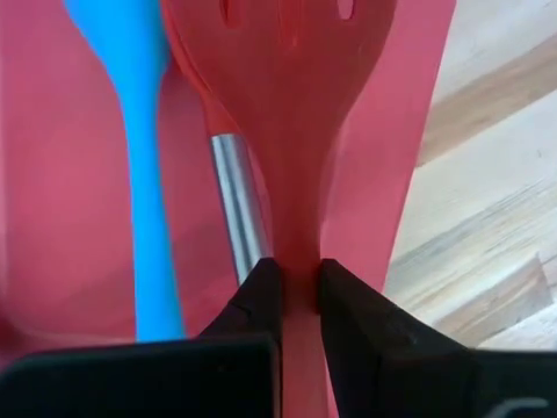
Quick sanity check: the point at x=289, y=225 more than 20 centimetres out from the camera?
Nope
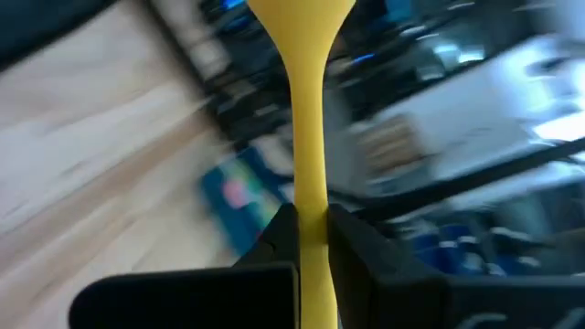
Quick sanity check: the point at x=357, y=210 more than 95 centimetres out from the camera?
Nope
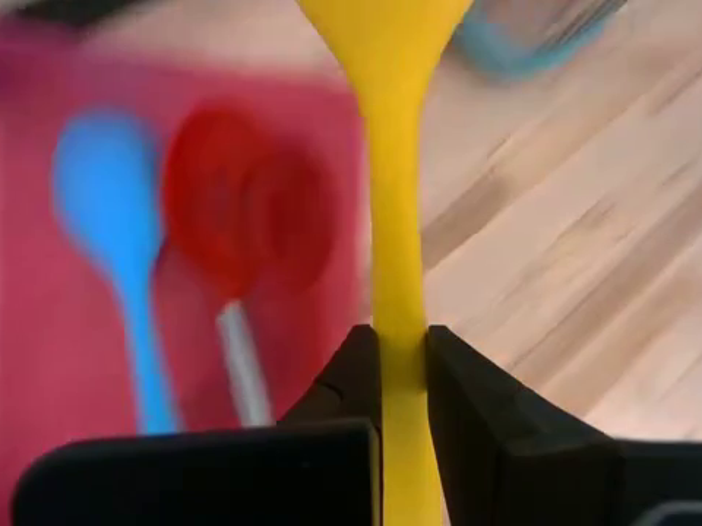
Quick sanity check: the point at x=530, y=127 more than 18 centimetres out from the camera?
Yep
